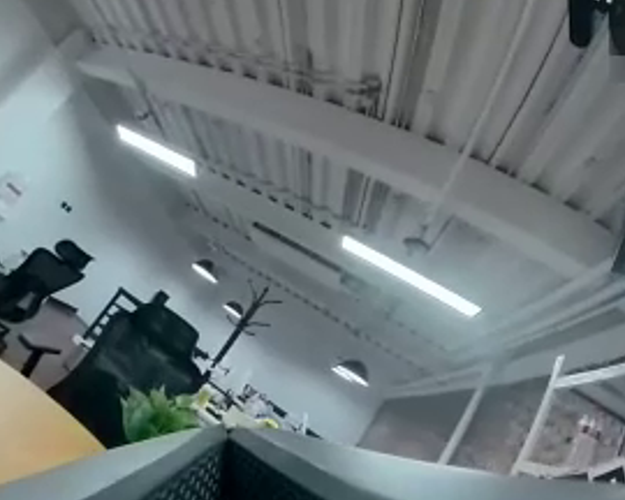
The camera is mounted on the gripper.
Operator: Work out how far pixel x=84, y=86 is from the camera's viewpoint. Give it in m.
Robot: Around 3.544 m.
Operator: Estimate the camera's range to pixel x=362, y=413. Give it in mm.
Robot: I'd estimate 5112 mm.
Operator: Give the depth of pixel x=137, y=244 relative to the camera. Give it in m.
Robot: The camera is 5.162 m from pixel x=137, y=244.
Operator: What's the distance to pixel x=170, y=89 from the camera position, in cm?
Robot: Roughly 278.0 cm.
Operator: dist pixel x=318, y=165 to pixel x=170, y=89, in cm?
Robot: The distance is about 156.2 cm.
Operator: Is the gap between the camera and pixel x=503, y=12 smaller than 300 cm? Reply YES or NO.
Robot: YES
